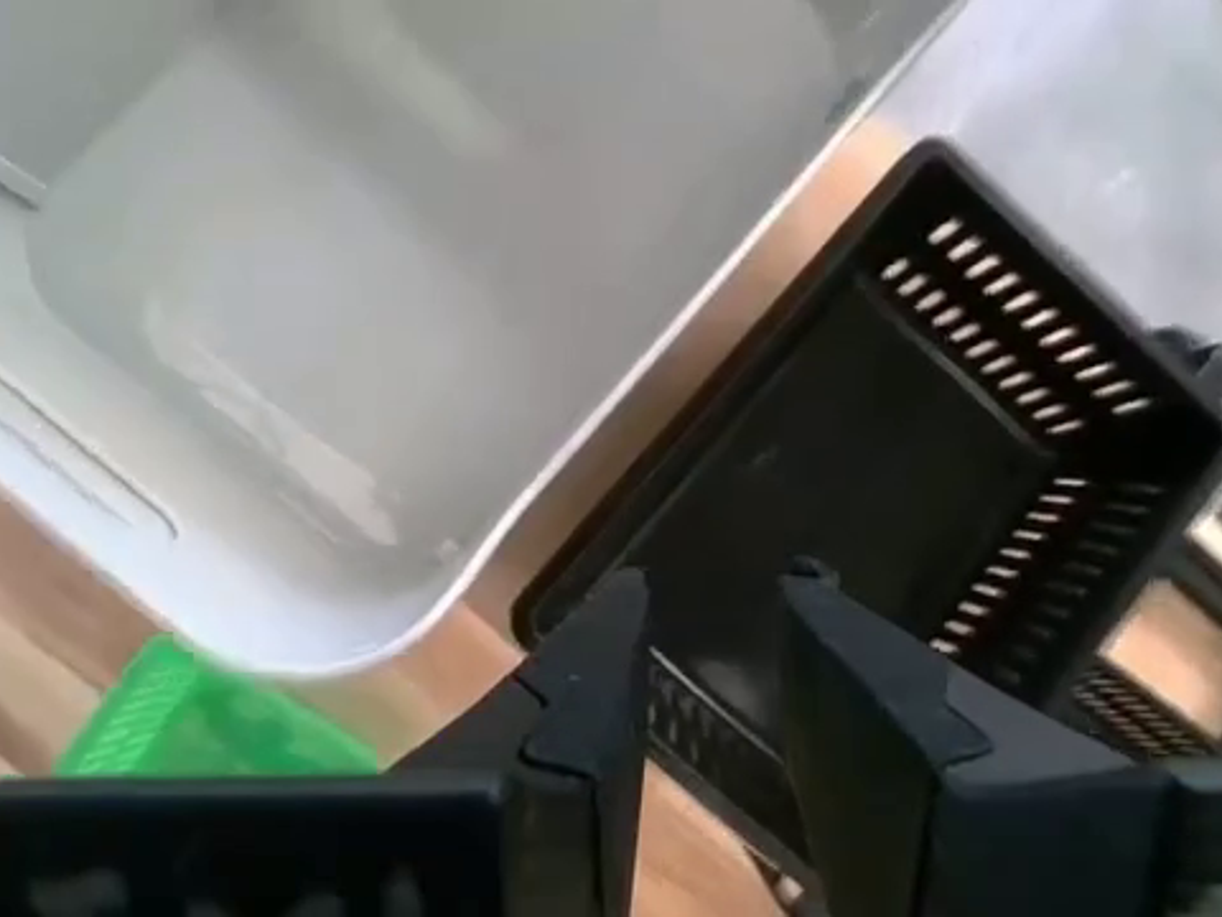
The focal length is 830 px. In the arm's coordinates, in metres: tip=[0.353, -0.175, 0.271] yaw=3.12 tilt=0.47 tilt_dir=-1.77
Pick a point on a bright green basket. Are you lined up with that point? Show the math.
Bright green basket: at (189, 722)
Where the gripper would land: (642, 577)
Gap right in the image ~ -0.181 m
Gap up in the image ~ -0.070 m
Image right, in the arm's axes = (cos(yaw), sin(yaw)) = (cos(3.12), sin(3.12)) = (-1.000, 0.022)
Image up, in the arm's axes = (-sin(yaw), cos(yaw)) = (-0.022, -1.000)
Move = gap right * image right + gap up * image up = -0.181 * (-1.000, 0.022) + (-0.070) * (-0.022, -1.000) = (0.183, 0.066) m
Target = tip + move = (0.353, -0.175) + (0.183, 0.066) = (0.536, -0.109) m
Distance to move = sqrt(0.183**2 + 0.066**2) = 0.195 m
Lined up (within 0.02 m)? 0.195 >= 0.02, so no
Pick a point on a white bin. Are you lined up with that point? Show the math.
White bin: at (273, 357)
Where the gripper would land: (642, 577)
Gap right in the image ~ -0.087 m
Gap up in the image ~ 0.051 m
Image right, in the arm's axes = (cos(yaw), sin(yaw)) = (cos(3.12), sin(3.12)) = (-1.000, 0.022)
Image up, in the arm's axes = (-sin(yaw), cos(yaw)) = (-0.022, -1.000)
Move = gap right * image right + gap up * image up = -0.087 * (-1.000, 0.022) + 0.051 * (-0.022, -1.000) = (0.086, -0.053) m
Target = tip + move = (0.353, -0.175) + (0.086, -0.053) = (0.439, -0.228) m
Distance to move = sqrt(0.086**2 + (-0.053)**2) = 0.101 m
Lined up (within 0.02 m)? 0.101 >= 0.02, so no
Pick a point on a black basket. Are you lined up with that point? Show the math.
Black basket: at (945, 434)
Where the gripper would land: (642, 577)
Gap right in the image ~ 0.093 m
Gap up in the image ~ 0.040 m
Image right, in the arm's axes = (cos(yaw), sin(yaw)) = (cos(3.12), sin(3.12)) = (-1.000, 0.022)
Image up, in the arm's axes = (-sin(yaw), cos(yaw)) = (-0.022, -1.000)
Move = gap right * image right + gap up * image up = 0.093 * (-1.000, 0.022) + 0.040 * (-0.022, -1.000) = (-0.094, -0.038) m
Target = tip + move = (0.353, -0.175) + (-0.094, -0.038) = (0.259, -0.213) m
Distance to move = sqrt((-0.094)**2 + (-0.038)**2) = 0.101 m
Lined up (within 0.02 m)? 0.101 >= 0.02, so no
